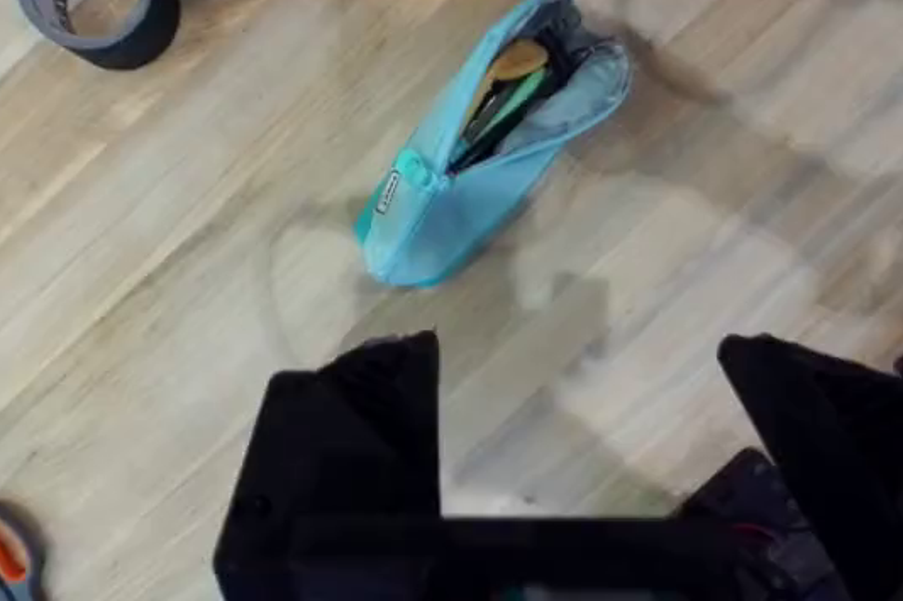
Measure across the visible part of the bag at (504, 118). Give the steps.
Physical size: about 23.0 cm
Opposite edges: (365, 261), (589, 32)
Size in pixels = sqrt((589 - 365)^2 + (261 - 32)^2) = 320 px
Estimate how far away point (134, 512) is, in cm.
49.4
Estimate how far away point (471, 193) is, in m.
0.404
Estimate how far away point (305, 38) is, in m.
0.472
